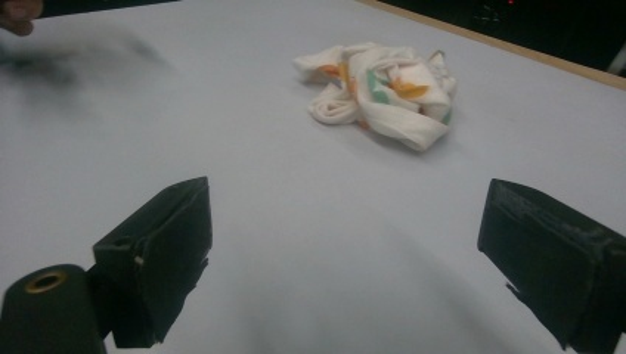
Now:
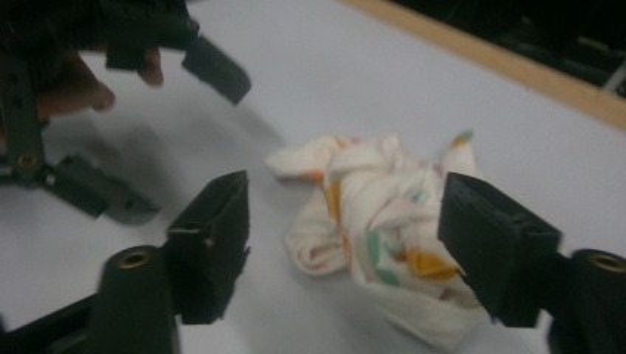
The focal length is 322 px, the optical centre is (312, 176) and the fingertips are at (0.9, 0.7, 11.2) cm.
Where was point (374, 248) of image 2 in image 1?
[371, 80]
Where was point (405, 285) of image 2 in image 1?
[393, 103]
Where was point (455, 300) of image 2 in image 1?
[427, 114]
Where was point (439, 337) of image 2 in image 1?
[416, 133]
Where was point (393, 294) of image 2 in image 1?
[384, 107]
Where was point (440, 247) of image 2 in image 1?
[415, 78]
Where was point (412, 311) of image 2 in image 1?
[397, 119]
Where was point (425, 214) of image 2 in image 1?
[406, 61]
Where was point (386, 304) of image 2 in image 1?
[379, 114]
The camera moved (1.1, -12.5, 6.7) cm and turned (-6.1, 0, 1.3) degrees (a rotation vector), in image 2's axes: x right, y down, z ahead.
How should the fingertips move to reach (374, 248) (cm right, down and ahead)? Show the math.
Match in image 1: (371, 80)
Lens distortion: small
With the camera's turn undone = (371, 80) rotated by (6.1, 0, -1.3) degrees = (371, 40)
Parallax in y = 40 − 248 = -208 px
Pixels from centre = 40 − 176 = -136 px
Depth = (focal length × move down − pixels from centre × move ahead) / parallax = (322 × (-12.5) − (-136) × 6.7) / (-208) = (-4025 − (-911.2)) / (-208) = -3113.8 / (-208) = 15.0 cm
Right of the camera = (x − centre x) × depth / focal length = (374 − 312) × 15.0 / 322 = 2.9 cm
Down from the camera = (y − centre y) × depth / focal length = (248 − 176) × 15.0 / 322 = 3.4 cm
Offset = (right, down, depth) − fingertips = (2.9, 3.4, 15.0) − (0.9, 0.7, 11.2) = (2.0, 2.7, 3.8) cm
Is that point where the fingertips would close? no
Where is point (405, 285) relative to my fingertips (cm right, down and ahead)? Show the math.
Match in image 1: (393, 103)
Lens distortion: small
With the camera's turn undone = (393, 103) rotated by (6.1, 0, -1.3) degrees = (393, 64)
Parallax in y = 64 − 285 = -221 px
Pixels from centre = 64 − 176 = -112 px
Depth = (focal length × move down − pixels from centre × move ahead) / parallax = (322 × (-12.5) − (-112) × 6.7) / (-221) = (-4025 − (-750.4)) / (-221) = -3274.6 / (-221) = 14.8 cm
Right of the camera = (x − centre x) × depth / focal length = (405 − 312) × 14.8 / 322 = 4.3 cm
Down from the camera = (y − centre y) × depth / focal length = (285 − 176) × 14.8 / 322 = 5.0 cm
Offset = (right, down, depth) − fingertips = (4.3, 5.0, 14.8) − (0.9, 0.7, 11.2) = (3.4, 4.3, 3.6) cm
Is that point where the fingertips would close? no
